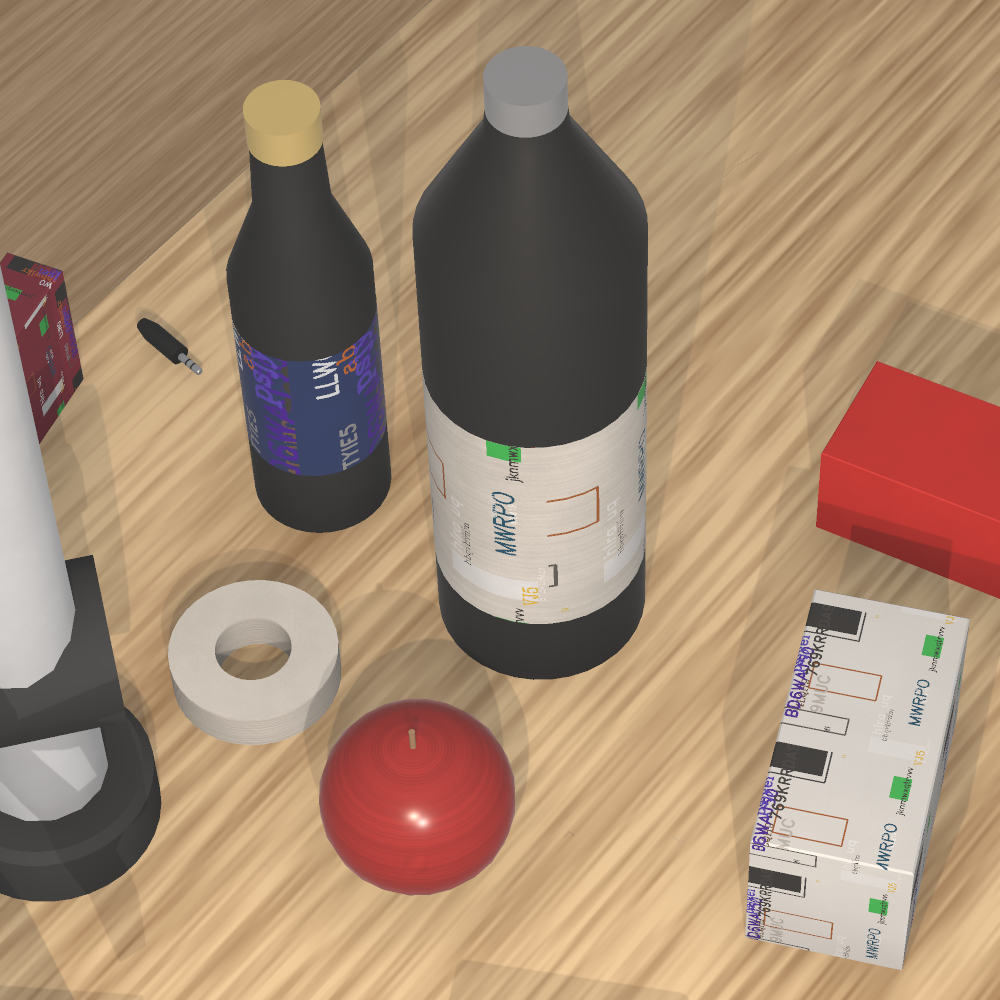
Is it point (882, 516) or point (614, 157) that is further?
point (614, 157)

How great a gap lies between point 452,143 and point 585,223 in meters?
0.39

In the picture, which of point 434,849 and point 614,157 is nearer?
point 434,849

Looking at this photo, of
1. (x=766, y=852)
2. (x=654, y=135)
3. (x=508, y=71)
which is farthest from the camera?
(x=654, y=135)

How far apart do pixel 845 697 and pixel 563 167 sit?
0.25 m

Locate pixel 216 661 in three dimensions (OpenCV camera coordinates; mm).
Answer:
(-118, 67, 1418)

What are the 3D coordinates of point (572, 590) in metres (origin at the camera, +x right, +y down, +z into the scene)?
(0.029, 0.037, 1.385)

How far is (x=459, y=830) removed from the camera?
1321 mm

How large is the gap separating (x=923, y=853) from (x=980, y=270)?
0.34 meters

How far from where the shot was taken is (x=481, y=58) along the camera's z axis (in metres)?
1.66

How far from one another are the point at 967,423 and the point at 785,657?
125 mm

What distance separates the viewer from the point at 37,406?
4.925ft

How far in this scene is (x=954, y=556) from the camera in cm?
144.3

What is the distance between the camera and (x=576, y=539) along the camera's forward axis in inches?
53.51

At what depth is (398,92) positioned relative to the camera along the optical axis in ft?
5.40

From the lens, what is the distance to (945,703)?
1.33 meters

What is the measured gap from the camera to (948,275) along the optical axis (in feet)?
5.13
